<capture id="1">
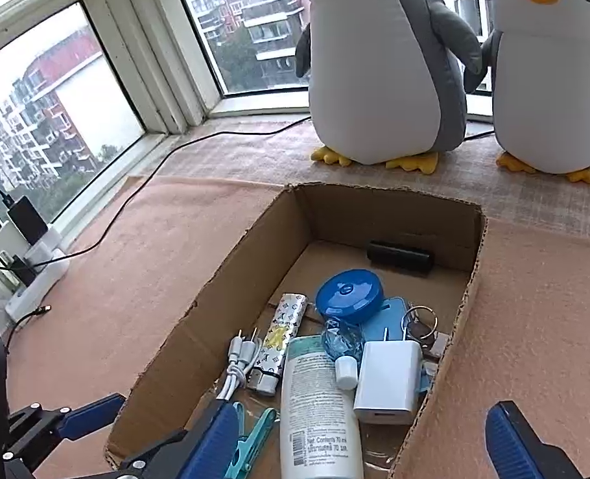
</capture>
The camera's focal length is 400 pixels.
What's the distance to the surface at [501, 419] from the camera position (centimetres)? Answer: About 8.6 cm.
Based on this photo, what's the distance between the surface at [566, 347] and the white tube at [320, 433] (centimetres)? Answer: Best guess: 17.6 cm.
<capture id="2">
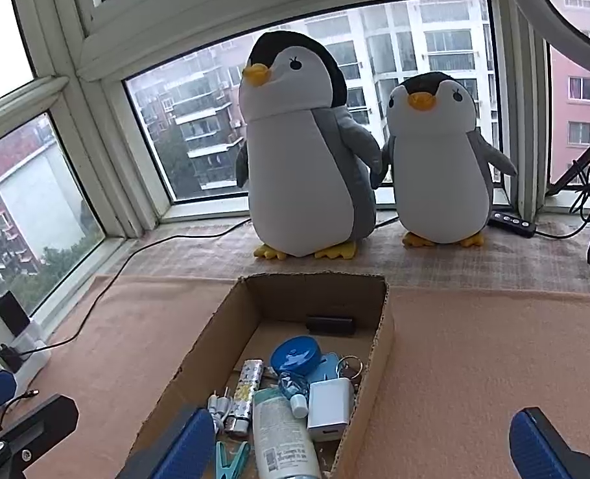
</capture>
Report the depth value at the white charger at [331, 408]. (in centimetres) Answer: About 29.4 cm from the camera.
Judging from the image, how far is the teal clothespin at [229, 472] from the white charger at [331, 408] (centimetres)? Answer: ~10.3 cm
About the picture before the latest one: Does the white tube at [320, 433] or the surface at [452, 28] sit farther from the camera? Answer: The surface at [452, 28] sits farther back.
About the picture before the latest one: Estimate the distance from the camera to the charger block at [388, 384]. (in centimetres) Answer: It's about 21.2 cm away.
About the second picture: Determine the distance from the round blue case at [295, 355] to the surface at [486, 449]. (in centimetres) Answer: Estimated: 19.3 cm.
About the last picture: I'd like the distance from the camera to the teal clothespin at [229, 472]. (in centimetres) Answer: Close to 28.7 cm.
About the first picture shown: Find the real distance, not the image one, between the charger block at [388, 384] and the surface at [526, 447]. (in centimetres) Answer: That's roughly 14.4 cm.
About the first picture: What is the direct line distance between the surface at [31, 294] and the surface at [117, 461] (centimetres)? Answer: About 38.5 cm apart.
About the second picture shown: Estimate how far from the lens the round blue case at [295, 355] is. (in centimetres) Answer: It's about 36.9 cm away.
